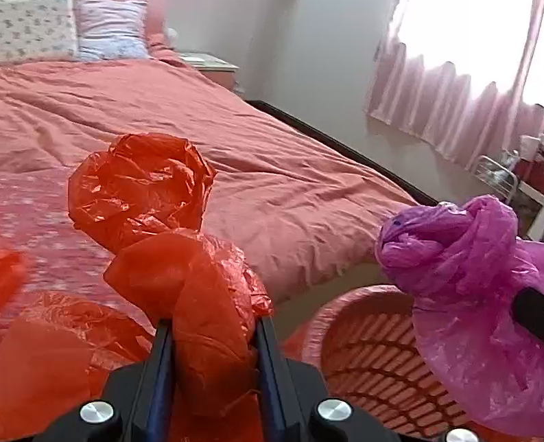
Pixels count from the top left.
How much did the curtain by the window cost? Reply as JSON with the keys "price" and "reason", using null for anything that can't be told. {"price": null, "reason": "The photo doesn't show what the curtain cost."}
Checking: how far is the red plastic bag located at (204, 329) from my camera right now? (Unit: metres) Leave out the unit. 0.11
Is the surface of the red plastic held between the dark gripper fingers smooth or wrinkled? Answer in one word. Wrinkled
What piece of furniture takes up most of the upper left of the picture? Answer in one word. Bed
